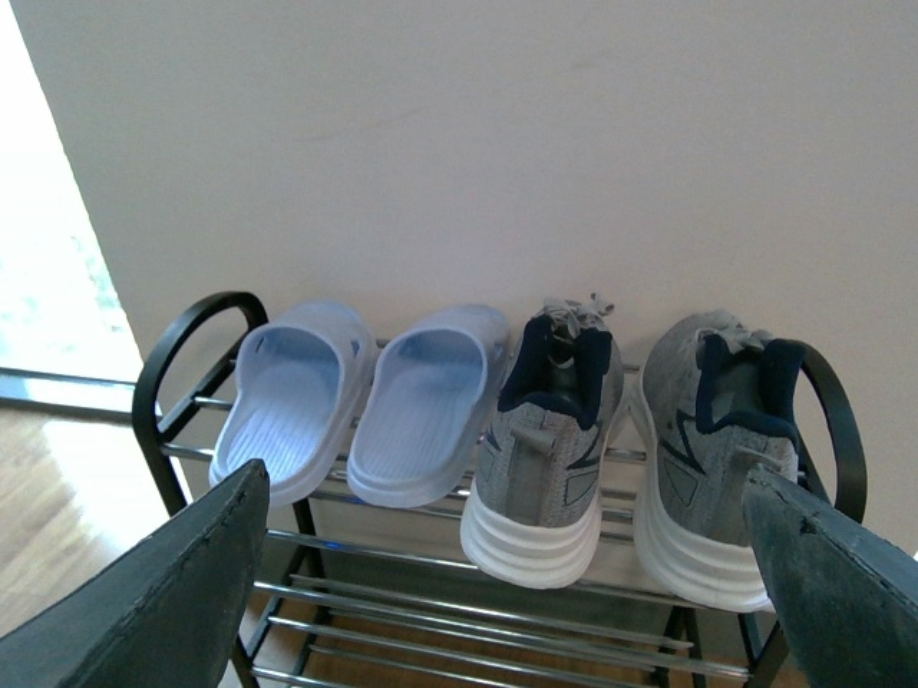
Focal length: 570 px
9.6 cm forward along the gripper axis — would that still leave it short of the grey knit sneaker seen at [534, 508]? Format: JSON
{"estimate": true}
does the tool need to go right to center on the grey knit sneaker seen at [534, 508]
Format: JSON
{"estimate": true}
